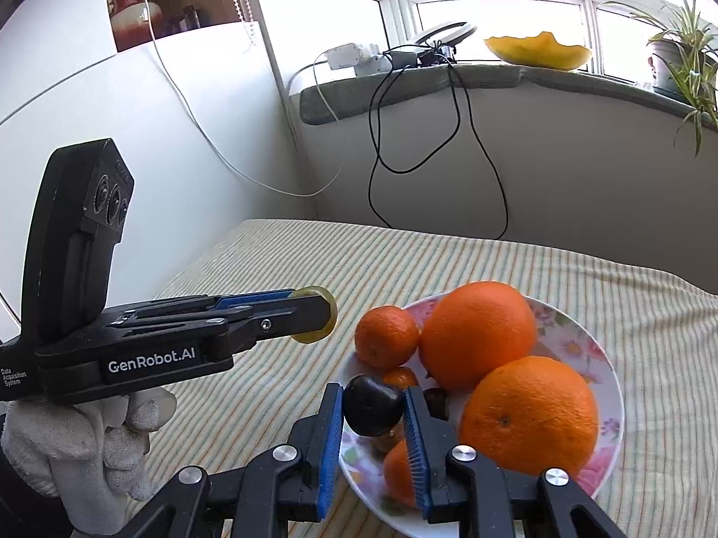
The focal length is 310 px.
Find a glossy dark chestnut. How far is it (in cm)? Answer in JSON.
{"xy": [372, 411], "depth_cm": 11.3}
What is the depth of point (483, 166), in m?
0.446
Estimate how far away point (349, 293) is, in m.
0.304
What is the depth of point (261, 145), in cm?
52.2
